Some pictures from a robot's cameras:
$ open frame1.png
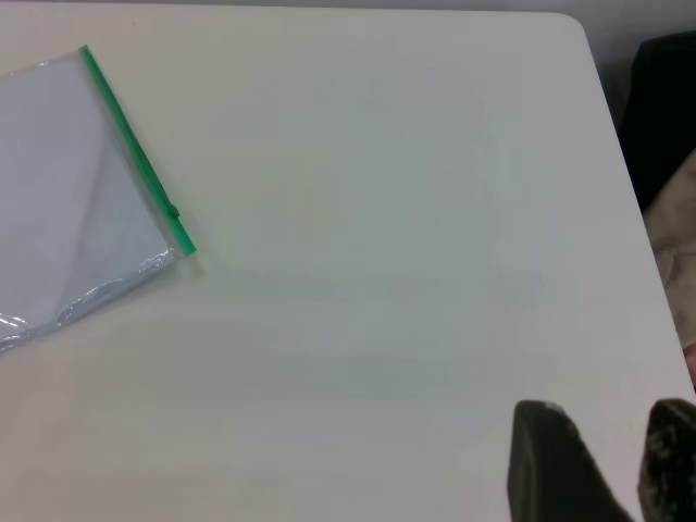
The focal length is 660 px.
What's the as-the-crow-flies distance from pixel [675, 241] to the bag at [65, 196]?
Approx. 669 millimeters

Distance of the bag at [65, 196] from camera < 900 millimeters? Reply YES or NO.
YES

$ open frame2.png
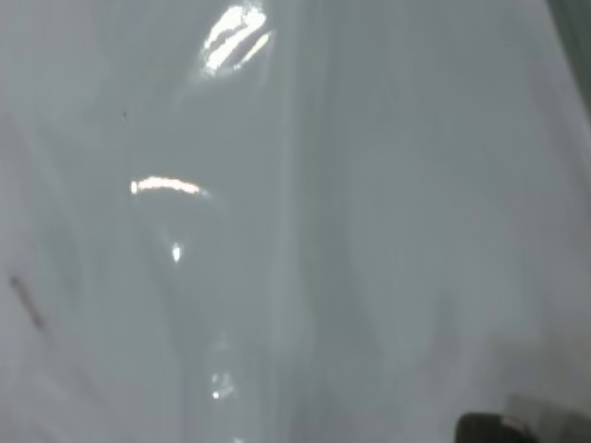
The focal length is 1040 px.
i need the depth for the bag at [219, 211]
Approx. 196 millimeters

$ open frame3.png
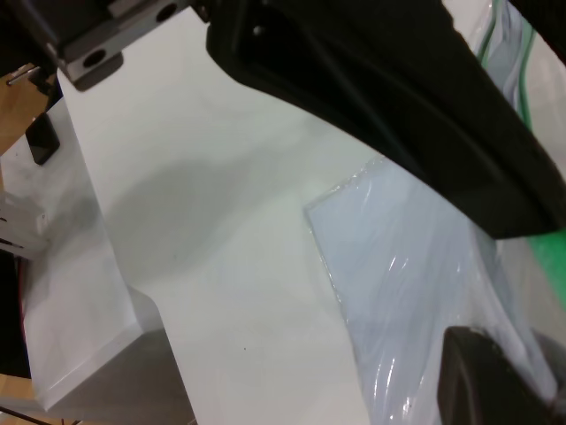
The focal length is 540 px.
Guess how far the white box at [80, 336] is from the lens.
Approx. 1015 millimeters

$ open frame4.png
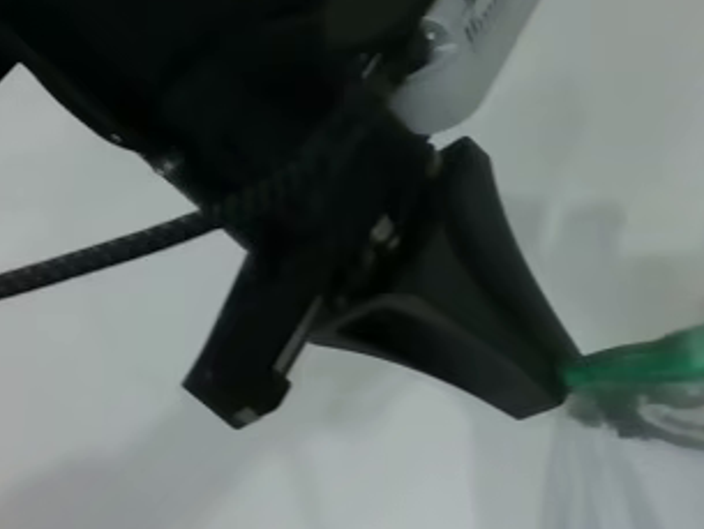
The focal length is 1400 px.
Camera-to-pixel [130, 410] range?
Approx. 589 millimeters

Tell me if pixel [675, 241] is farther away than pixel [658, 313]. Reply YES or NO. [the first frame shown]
YES

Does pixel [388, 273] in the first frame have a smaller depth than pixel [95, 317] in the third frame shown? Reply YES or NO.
YES

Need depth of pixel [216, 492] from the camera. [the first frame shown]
Approx. 467 millimeters

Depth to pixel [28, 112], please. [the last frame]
Approx. 771 millimeters

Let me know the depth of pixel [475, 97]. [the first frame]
Approx. 691 millimeters

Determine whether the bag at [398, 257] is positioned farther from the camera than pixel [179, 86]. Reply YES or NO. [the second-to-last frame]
NO

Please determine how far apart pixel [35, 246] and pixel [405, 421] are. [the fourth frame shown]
Approx. 271 millimeters

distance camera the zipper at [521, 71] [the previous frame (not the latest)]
Approx. 381 millimeters

